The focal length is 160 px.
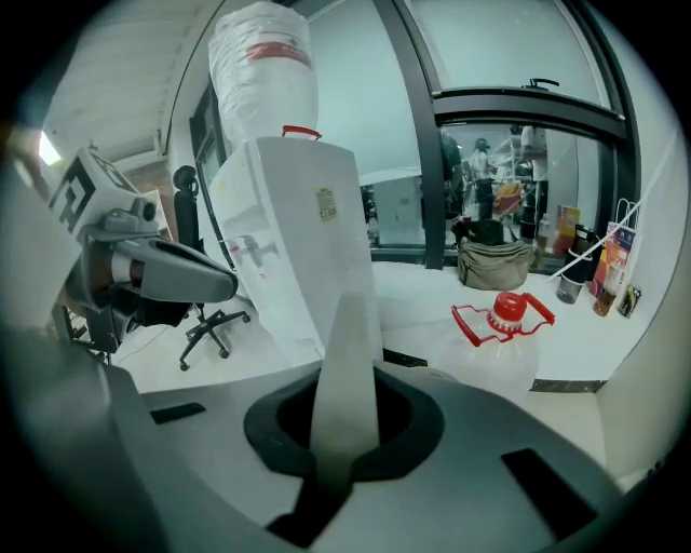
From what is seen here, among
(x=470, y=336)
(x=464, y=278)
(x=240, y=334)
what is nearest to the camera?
(x=470, y=336)

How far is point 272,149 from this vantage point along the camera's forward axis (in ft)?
0.64

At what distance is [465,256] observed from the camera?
0.47 m

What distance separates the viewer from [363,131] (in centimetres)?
60.5

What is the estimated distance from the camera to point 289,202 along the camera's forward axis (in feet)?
0.78

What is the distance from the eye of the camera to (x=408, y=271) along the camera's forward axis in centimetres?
69.1

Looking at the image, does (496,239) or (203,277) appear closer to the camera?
(203,277)

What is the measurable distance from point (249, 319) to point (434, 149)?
1.61 meters

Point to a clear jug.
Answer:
[499,334]

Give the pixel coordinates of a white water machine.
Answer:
(297, 237)

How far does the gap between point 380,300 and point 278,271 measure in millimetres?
393

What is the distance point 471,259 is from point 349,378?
1.829ft

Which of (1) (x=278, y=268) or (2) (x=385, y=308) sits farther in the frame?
(2) (x=385, y=308)

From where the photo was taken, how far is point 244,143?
18.1 cm

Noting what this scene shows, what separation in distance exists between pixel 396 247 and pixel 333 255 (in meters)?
0.63

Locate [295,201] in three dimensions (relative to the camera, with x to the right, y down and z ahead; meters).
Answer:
(-0.088, -0.125, 0.247)

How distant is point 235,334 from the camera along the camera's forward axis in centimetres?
108.4

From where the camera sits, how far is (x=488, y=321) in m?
0.26

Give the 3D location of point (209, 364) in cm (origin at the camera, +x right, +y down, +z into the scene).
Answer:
(-95.2, 60.2, 83.2)
